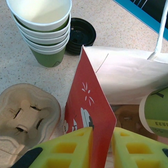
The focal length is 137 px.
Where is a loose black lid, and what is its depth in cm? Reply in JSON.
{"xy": [80, 35], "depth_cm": 36.0}
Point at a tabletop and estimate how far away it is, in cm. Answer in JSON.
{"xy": [9, 70], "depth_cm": 32.3}
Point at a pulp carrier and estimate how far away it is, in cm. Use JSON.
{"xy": [19, 119], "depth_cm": 25.4}
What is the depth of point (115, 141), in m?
0.071
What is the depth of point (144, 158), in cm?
5.6
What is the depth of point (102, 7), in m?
0.464
